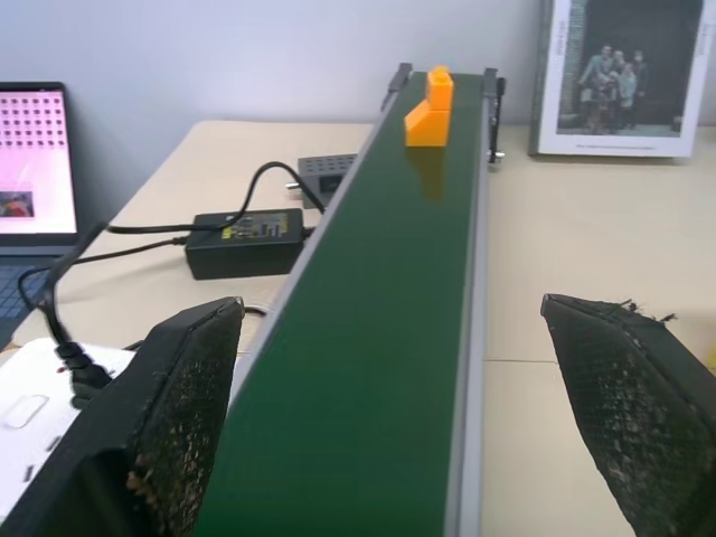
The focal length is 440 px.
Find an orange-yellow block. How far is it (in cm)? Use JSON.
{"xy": [429, 120], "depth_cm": 34.6}
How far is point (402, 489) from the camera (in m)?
0.142
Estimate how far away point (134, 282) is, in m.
0.364
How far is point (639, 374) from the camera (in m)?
0.069
